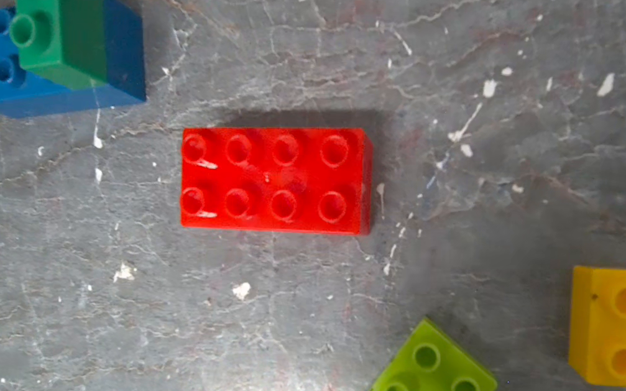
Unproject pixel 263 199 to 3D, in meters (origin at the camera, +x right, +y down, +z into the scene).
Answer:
(-0.015, 0.002, 0.141)

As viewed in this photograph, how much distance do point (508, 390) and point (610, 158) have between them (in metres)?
0.077

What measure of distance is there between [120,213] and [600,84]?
179 mm

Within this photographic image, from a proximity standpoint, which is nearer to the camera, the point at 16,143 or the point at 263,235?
the point at 263,235

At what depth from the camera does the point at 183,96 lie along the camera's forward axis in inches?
6.89

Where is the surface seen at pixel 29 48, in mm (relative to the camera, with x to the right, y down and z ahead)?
(-84, -40, 148)

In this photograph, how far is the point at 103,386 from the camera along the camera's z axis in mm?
175

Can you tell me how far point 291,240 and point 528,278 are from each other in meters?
0.084

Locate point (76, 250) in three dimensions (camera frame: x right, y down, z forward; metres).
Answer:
(-0.095, 0.023, 0.184)

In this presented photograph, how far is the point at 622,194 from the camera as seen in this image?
0.122 meters

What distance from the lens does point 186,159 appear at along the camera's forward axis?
146 mm

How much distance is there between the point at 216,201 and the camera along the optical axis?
0.478 ft

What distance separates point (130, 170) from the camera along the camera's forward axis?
7.07 inches

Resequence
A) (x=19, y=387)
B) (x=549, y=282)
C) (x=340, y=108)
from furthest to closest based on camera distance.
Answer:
(x=19, y=387)
(x=340, y=108)
(x=549, y=282)

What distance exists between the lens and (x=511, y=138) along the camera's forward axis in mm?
134

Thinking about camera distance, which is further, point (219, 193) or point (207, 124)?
point (207, 124)

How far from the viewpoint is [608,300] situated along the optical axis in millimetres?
102

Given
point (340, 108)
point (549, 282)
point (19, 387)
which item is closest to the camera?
point (549, 282)

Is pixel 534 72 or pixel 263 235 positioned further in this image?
pixel 263 235

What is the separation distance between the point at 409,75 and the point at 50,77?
11.9cm

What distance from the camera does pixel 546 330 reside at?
0.124 meters

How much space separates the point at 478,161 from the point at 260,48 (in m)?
0.088

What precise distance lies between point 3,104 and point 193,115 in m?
0.066
